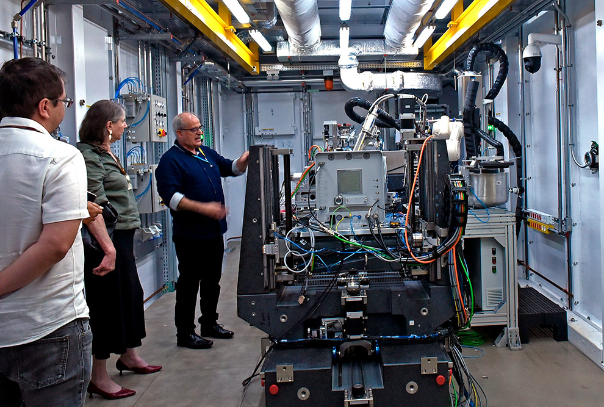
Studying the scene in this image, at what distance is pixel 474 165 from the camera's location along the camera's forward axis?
354 centimetres

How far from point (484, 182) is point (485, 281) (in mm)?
693

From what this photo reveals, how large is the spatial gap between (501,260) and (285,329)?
6.12ft

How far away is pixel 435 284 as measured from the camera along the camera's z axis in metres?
2.31

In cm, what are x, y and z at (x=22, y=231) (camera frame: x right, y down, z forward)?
(-72, 7, 130)

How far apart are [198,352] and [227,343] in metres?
0.24

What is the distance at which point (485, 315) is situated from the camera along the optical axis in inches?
135

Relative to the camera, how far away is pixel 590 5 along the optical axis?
3.56 metres

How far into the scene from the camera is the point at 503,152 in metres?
3.65

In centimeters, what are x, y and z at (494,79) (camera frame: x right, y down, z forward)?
(222, -144, 579)

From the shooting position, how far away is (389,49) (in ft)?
20.5

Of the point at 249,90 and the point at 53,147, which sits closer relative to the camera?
the point at 53,147

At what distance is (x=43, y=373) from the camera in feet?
4.37

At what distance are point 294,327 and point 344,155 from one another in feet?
3.47

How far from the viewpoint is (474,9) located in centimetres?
452

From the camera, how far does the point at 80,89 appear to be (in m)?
3.42

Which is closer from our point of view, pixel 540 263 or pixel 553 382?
pixel 553 382

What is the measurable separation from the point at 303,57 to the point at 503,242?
3.83 meters

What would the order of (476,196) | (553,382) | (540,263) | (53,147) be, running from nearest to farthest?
(53,147), (553,382), (476,196), (540,263)

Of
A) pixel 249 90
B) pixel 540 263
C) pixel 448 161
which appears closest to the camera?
pixel 448 161

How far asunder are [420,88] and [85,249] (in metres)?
5.47

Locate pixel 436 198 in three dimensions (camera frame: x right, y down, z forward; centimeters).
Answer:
(63, -3, 233)

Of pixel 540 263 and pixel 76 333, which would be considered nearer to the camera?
pixel 76 333
